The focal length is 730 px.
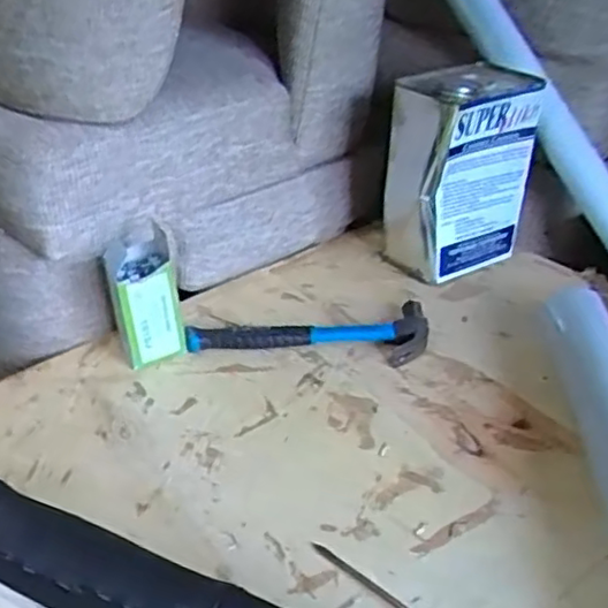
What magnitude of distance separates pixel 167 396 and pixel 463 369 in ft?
1.01

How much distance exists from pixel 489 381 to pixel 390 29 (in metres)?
0.53

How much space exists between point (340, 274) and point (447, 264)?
0.13 metres

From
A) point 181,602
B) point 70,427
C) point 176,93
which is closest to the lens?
point 181,602

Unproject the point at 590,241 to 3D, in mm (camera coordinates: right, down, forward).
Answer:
(373, -81, 979)

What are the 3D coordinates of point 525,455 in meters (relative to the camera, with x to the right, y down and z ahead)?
(0.200, 0.137, 0.663)

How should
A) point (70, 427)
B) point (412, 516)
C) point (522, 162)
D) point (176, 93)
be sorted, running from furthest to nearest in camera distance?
1. point (522, 162)
2. point (176, 93)
3. point (70, 427)
4. point (412, 516)

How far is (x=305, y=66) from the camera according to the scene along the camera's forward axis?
0.90 meters

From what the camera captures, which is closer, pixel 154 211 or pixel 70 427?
pixel 70 427

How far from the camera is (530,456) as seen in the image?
662mm

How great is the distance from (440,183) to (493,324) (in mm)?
170

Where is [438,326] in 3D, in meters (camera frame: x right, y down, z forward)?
(0.149, 0.026, 0.823)

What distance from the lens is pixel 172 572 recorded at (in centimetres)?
46.5

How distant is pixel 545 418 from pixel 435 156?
313mm

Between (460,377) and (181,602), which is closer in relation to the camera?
(181,602)

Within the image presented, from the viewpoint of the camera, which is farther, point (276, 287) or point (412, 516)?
point (276, 287)

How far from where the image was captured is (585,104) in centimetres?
89.2

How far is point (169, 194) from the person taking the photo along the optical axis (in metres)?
0.80

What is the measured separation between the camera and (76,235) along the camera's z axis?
2.446 feet

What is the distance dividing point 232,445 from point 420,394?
195mm

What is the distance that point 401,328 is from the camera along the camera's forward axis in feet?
2.60

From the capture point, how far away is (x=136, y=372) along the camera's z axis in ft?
2.52

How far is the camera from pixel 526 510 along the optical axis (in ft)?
2.01
